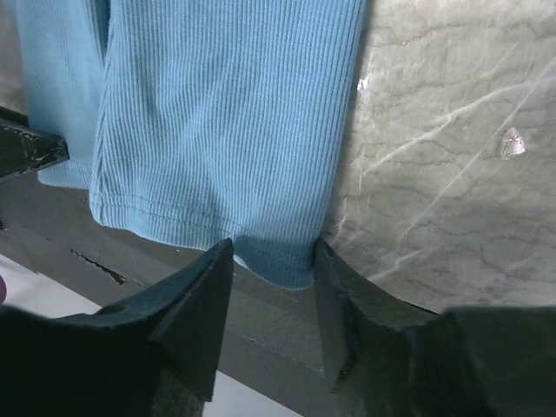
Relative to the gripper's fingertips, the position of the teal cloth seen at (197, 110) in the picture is higher.
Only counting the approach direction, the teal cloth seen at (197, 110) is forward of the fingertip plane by 30 mm.
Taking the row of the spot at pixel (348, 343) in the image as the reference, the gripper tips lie above it.
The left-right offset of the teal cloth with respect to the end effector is 28 mm left.
